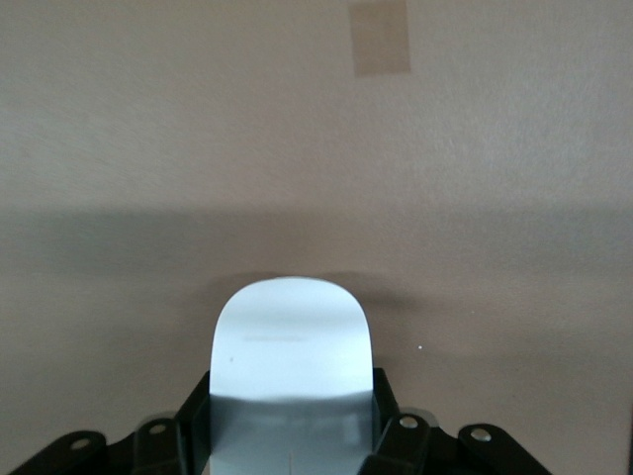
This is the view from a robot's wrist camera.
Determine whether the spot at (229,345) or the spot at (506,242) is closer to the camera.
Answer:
the spot at (229,345)
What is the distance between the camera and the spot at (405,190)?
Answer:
16.6 centimeters
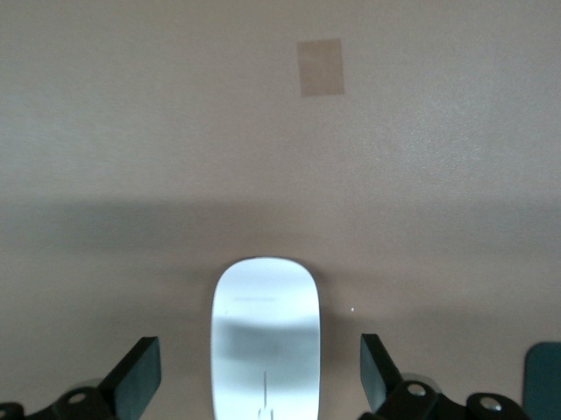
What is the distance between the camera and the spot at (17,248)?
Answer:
19.6 centimeters
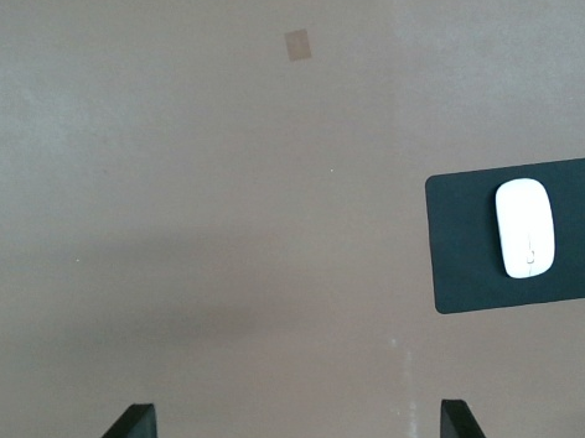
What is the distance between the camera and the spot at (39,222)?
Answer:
56.6 centimeters
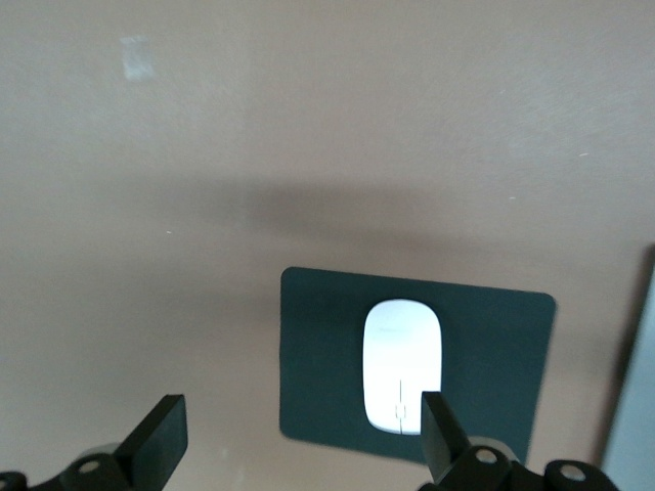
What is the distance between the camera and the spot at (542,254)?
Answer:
27.3 centimeters
